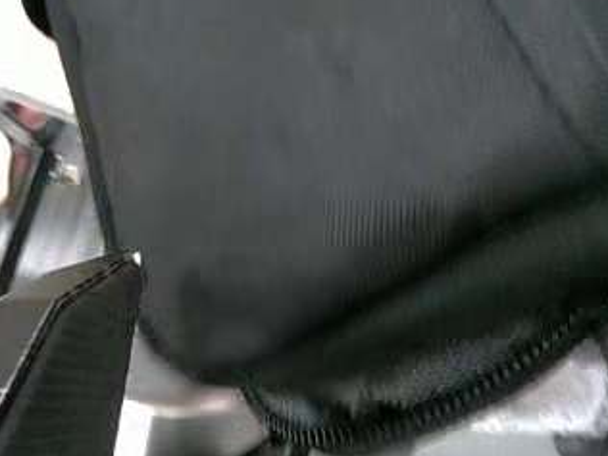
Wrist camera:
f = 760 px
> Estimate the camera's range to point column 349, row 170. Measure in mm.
About 96 mm.
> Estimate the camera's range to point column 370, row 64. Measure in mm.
About 95 mm.
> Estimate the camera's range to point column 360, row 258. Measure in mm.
About 95 mm.
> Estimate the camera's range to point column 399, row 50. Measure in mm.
About 92 mm.
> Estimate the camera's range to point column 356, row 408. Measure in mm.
About 113 mm.
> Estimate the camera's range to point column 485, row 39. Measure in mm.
About 85 mm.
